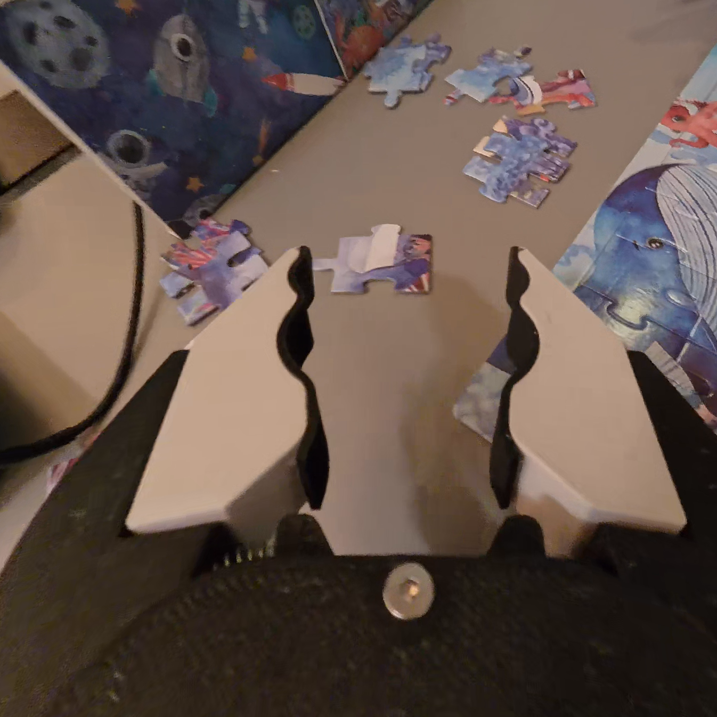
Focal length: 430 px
Depth to the surface at (510, 2), please. Reply in plain English.
=> 0.267 m.
How far is the surface at (108, 348) away from the surface at (380, 496)? Reply in plain English.
=> The distance is about 0.149 m.
What's nearer the camera in this picture, the surface at (653, 105) or the surface at (380, 496)? Reply in plain English.
=> The surface at (380, 496) is nearer.
Find the depth of the surface at (599, 29). Reply in plain English.
=> The surface at (599, 29) sits about 0.238 m away.
